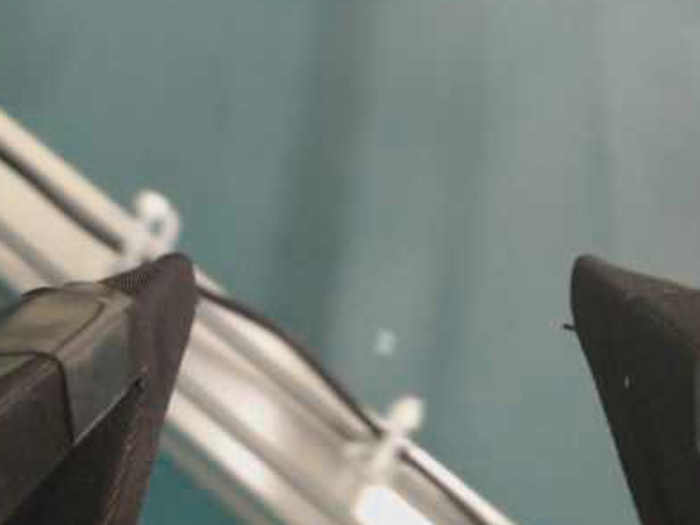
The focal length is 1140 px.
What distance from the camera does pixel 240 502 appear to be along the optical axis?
42.4 cm

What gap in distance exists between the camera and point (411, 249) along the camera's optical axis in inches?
21.49

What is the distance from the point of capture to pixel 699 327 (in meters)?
0.12

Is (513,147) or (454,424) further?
(513,147)

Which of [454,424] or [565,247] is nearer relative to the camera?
[454,424]

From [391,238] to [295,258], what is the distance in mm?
51

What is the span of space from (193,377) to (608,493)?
18.5 centimetres

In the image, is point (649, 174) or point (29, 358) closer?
point (29, 358)

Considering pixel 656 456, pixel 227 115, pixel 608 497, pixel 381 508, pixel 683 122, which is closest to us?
pixel 656 456

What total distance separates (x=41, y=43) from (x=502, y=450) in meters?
0.30

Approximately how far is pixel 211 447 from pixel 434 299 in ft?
0.49

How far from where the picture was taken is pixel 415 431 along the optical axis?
19.01 inches

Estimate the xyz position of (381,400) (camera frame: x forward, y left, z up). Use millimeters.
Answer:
(488, -13, -59)

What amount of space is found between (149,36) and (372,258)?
6.61 inches

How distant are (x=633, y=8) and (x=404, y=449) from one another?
398mm

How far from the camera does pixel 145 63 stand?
1.879 feet

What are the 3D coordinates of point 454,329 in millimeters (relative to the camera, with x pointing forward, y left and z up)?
(522, -48, -31)

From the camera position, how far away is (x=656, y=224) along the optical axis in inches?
23.58

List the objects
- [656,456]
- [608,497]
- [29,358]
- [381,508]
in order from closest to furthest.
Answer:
[29,358], [656,456], [381,508], [608,497]

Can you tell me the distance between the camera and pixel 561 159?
2.004ft

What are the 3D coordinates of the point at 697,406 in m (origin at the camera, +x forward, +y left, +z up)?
(0.112, -0.034, -0.014)

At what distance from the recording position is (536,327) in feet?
1.76

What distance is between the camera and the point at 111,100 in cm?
55.2
